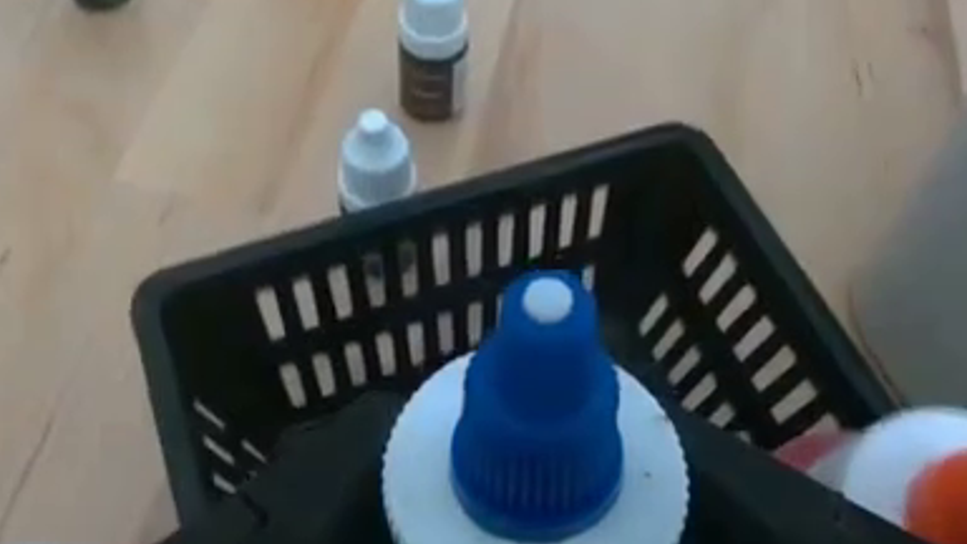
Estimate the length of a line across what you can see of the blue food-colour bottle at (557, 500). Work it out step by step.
True size ≈ 2.9 cm
Edges: (383, 504), (686, 498)
Size in the image = √((686 − 383)² + (504 − 498)²) = 303 px
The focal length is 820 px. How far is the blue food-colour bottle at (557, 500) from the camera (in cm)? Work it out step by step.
Distance from the camera = focal length × true size / size in the image = 820 × 2.9 / 303 = 7.8 cm
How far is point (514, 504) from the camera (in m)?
0.07
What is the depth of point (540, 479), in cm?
7.2
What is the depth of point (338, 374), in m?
0.17
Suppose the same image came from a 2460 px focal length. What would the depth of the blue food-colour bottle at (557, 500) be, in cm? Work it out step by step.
Distance from the camera = focal length × true size / size in the image = 2460 × 2.9 / 303 = 23.5 cm
